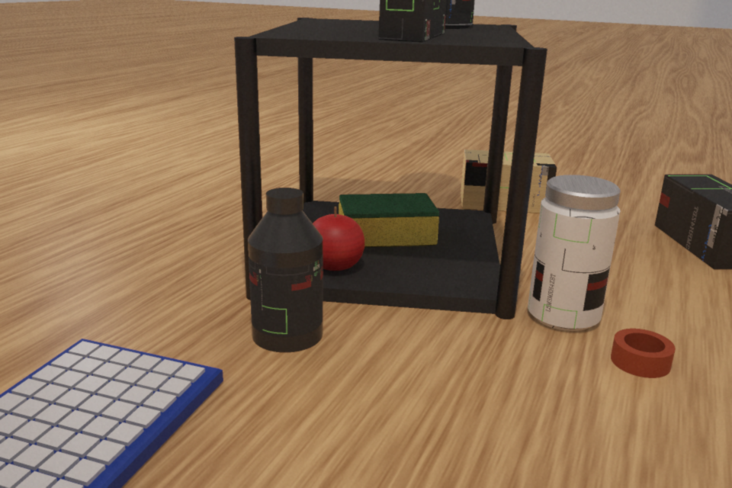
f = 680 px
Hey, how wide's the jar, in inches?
Around 2.5 inches
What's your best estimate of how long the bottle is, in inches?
Around 5.4 inches
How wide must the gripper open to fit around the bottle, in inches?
Around 2.3 inches
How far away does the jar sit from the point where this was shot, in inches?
Around 22.7 inches
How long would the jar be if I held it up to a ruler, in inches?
Around 5.4 inches
